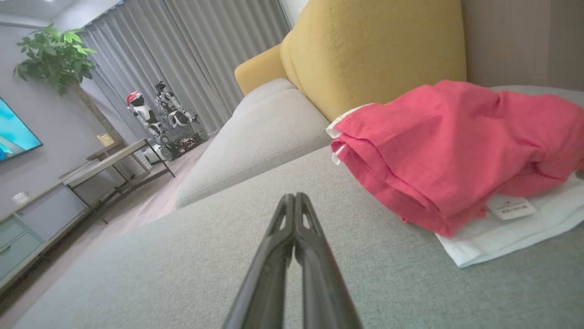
**Which has more distance from the camera: the plant seen at (55, 55) or the garment seen at (456, 146)?**
As for the garment seen at (456, 146) and the plant seen at (55, 55), the farther away is the plant.

**I'd like to know which is nearer the camera: point (517, 215) or point (116, 105).**
Of point (517, 215) and point (116, 105), the shallower in depth is point (517, 215).

**Say the depth of point (219, 105).**
Along the camera's viewing axis, point (219, 105) is 3.63 m out.

